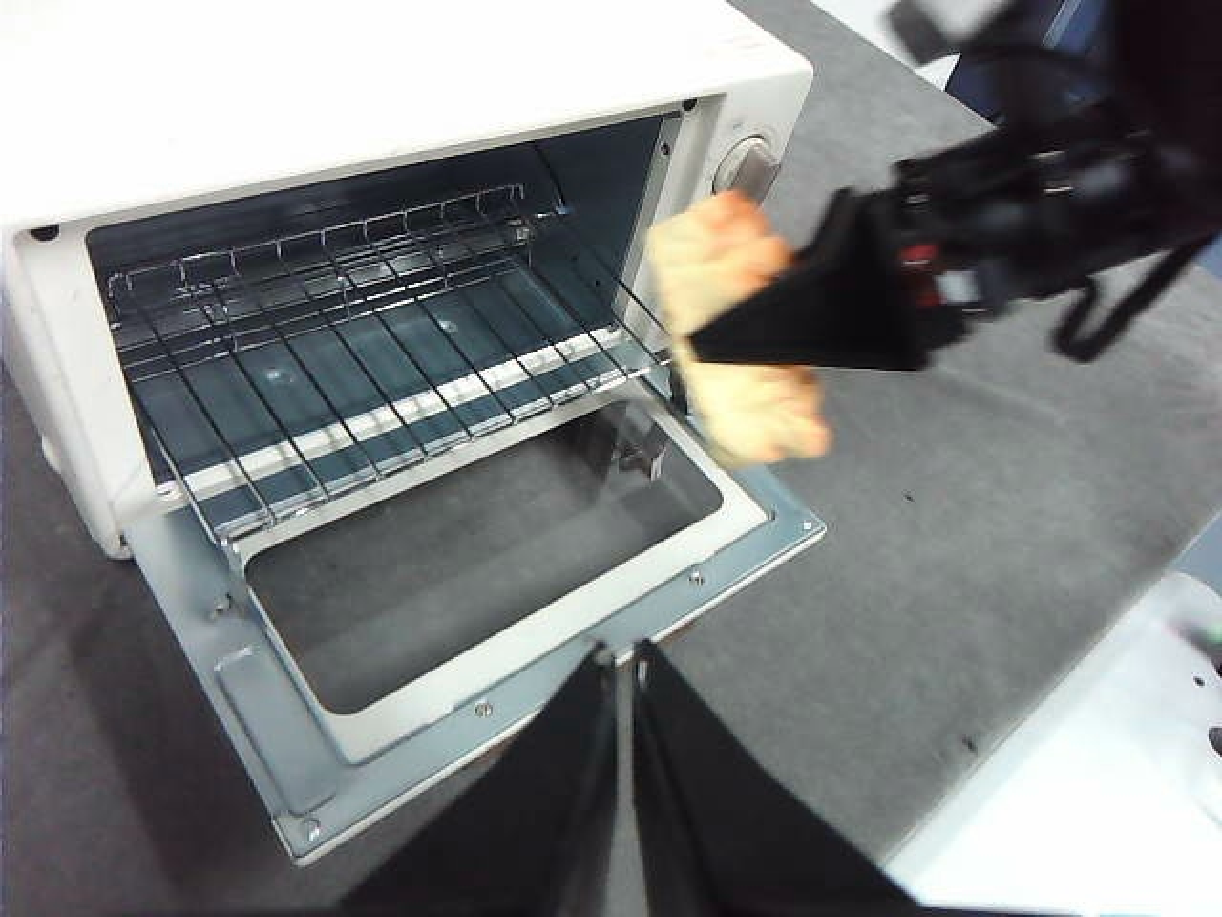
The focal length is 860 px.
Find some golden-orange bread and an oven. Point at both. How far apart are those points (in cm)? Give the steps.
Golden-orange bread: at (715, 253), depth ~ 33.2 cm
Oven: at (363, 602), depth ~ 41.2 cm
Offset in the image plane ~ 21.6 cm
Depth offset = 41.2 - 33.2 = 8.0 cm
Total distance = sqrt(offset in the image plane**2 + depth offset**2) = sqrt(21.6**2 + 8.0**2) = 23.0 cm
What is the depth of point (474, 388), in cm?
45.6
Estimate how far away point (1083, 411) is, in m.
0.65
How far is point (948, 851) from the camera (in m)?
0.40
